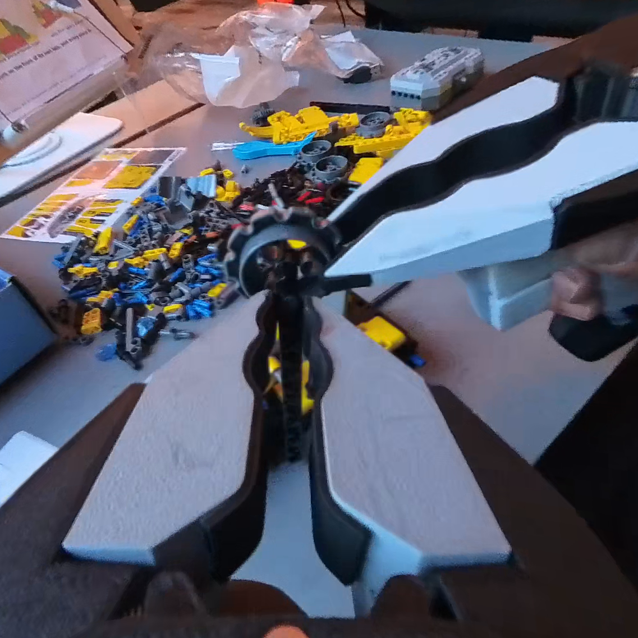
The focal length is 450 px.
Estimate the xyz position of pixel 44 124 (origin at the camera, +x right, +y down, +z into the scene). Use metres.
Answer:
(-0.300, -0.208, 0.482)

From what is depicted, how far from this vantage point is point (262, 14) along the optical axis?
61.8cm

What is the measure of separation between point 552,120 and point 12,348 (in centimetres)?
32.7

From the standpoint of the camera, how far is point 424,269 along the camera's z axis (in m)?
0.136

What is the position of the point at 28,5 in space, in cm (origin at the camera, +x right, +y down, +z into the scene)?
(-33.2, -35.3, 51.0)

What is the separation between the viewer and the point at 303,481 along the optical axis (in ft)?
0.744

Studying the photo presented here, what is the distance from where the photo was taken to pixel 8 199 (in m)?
0.522

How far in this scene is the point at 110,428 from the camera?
0.264 ft

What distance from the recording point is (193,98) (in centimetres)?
53.9

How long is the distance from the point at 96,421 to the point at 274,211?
7.9 cm

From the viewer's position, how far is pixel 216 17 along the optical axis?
3670mm

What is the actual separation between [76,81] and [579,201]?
589 millimetres

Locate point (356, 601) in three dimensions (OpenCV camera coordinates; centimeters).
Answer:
(1.4, 11.6, 17.9)

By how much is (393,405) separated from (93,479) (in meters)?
0.056

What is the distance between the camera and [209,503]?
68mm

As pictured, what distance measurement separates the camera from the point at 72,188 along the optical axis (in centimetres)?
51.3
